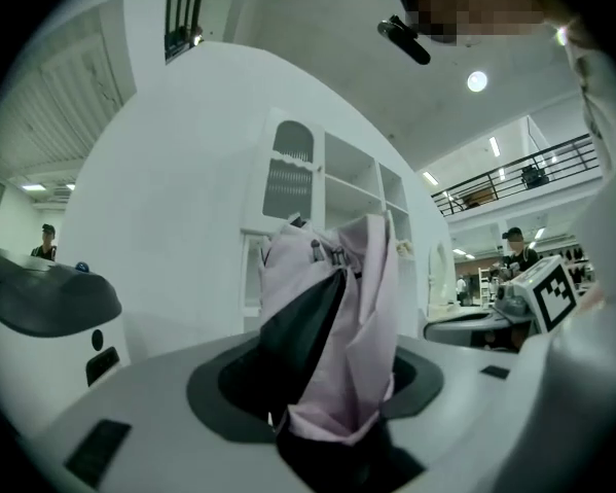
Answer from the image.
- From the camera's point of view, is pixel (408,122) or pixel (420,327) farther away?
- pixel (408,122)
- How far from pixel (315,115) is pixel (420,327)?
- about 2.05m
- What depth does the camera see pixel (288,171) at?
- about 0.58m
